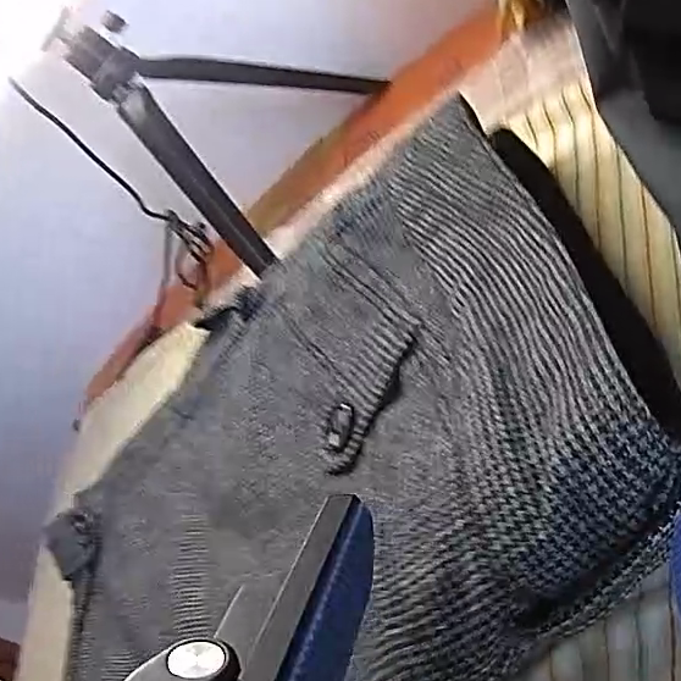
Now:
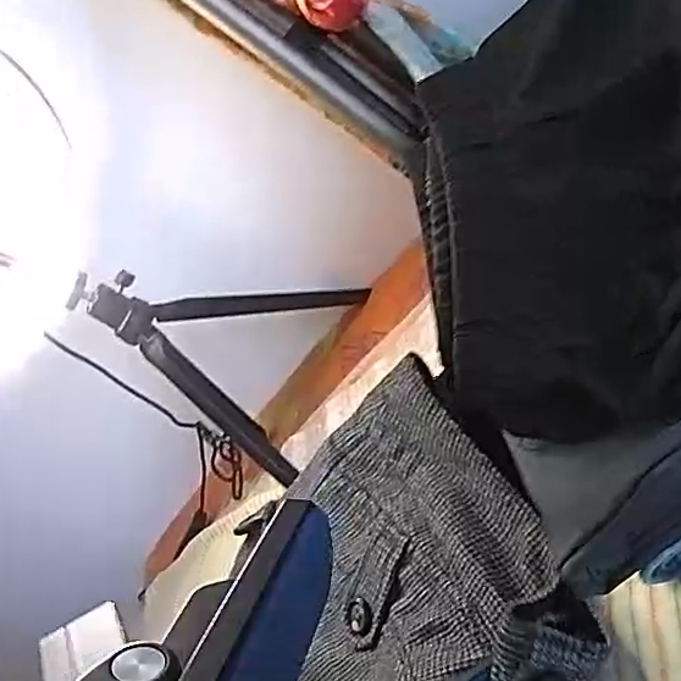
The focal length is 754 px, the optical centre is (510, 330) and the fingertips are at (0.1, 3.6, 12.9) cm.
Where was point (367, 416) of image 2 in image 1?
[389, 172]
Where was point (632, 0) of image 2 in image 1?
out of view
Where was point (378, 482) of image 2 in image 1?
[391, 257]
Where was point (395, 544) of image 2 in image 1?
[402, 329]
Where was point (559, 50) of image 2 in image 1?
out of view
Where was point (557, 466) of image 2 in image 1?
out of view
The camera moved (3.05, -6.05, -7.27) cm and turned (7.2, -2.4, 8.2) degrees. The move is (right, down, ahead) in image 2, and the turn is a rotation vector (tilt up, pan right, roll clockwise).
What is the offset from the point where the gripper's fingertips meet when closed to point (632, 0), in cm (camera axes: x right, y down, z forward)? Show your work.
In image 1: out of view, so can't triangulate
Depth by eye ≈ 24.7 cm
Right of the camera ≈ 4.3 cm
Down from the camera ≈ -11.7 cm
Offset = (right, down, depth) - fingertips = (4.3, -11.7, 24.7) - (0.1, 3.6, 12.9) = (4.2, -15.3, 11.8) cm
Between the fingers? no
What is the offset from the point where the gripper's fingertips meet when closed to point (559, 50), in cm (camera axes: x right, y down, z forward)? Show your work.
In image 1: out of view, so can't triangulate
Depth by eye ≈ 26.8 cm
Right of the camera ≈ 1.8 cm
Down from the camera ≈ -10.5 cm
Offset = (right, down, depth) - fingertips = (1.8, -10.5, 26.8) - (0.1, 3.6, 12.9) = (1.7, -14.1, 13.9) cm
Between the fingers? no
